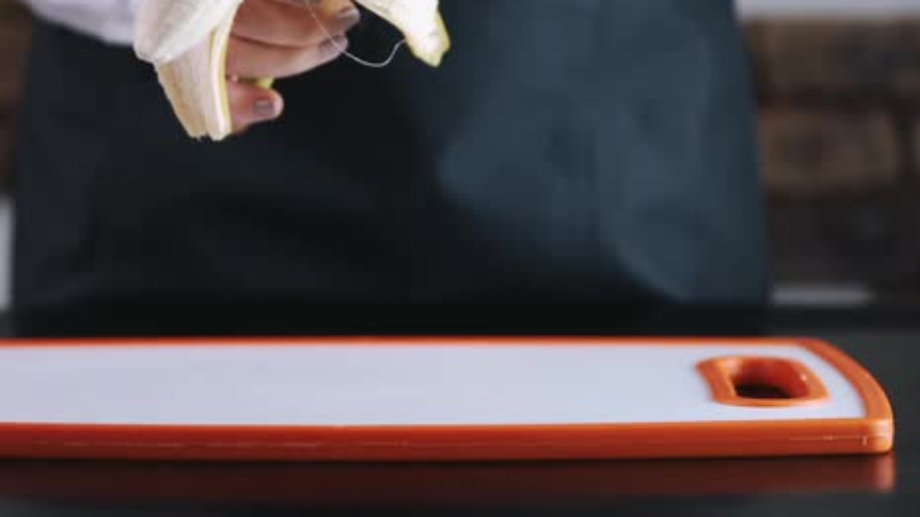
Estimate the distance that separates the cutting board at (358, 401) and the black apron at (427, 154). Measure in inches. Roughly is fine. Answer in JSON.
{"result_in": 9}
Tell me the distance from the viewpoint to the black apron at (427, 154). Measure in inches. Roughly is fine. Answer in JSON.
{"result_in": 32}
